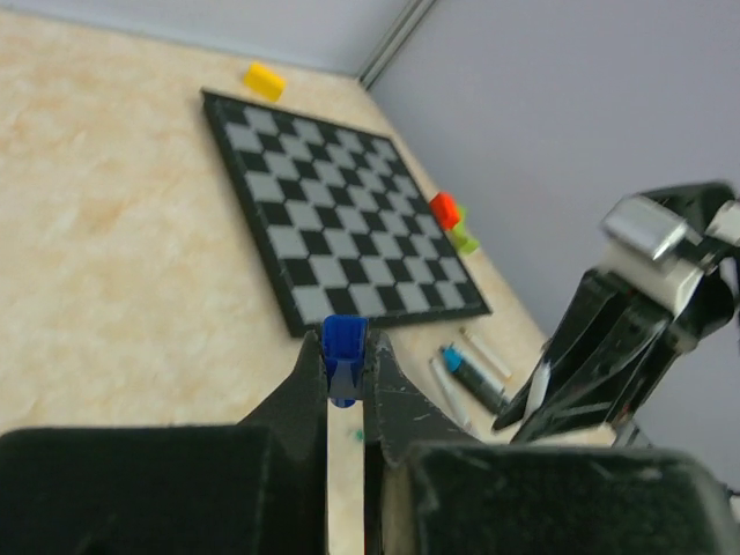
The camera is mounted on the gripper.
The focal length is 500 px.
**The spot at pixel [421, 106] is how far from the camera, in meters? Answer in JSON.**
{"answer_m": 0.881}

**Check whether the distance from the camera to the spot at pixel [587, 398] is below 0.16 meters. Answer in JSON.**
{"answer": false}

